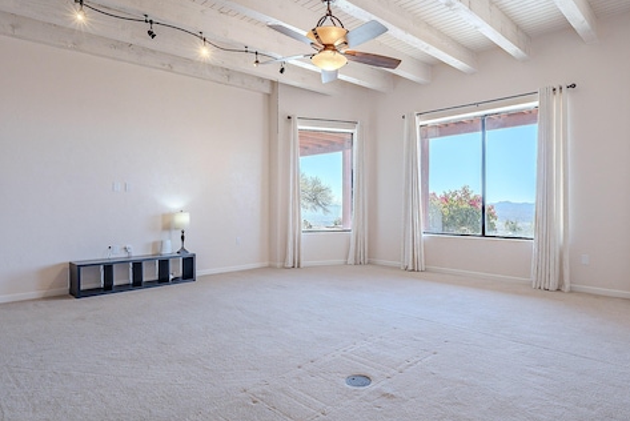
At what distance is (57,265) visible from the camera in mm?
5418

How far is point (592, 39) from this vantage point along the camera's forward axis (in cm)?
471

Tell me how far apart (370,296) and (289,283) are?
1.39 metres

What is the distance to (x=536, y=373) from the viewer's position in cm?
263

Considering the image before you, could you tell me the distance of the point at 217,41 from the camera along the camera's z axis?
574cm

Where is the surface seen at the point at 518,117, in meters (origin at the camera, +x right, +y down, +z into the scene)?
(3.10, -1.40, 5.76)

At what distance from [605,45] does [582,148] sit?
131cm

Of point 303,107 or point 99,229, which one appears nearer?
point 99,229

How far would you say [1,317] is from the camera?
436 cm

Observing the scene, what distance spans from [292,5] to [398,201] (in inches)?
153

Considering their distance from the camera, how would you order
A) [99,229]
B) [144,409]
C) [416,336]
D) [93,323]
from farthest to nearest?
[99,229], [93,323], [416,336], [144,409]

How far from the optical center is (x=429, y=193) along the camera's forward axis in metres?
6.94

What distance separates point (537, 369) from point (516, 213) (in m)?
3.61

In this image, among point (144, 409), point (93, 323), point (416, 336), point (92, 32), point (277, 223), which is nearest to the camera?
point (144, 409)

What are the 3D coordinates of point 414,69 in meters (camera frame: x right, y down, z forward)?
(1.63, -2.28, 6.31)

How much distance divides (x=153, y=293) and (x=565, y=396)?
15.5ft

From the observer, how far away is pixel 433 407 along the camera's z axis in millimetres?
2271

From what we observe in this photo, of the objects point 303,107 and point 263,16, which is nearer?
point 263,16

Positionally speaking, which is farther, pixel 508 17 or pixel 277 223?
pixel 277 223

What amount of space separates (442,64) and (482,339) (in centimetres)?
480

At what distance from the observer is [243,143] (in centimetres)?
712

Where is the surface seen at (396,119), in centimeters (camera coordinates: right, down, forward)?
(152, -169, 725)

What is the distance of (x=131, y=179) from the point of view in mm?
5971
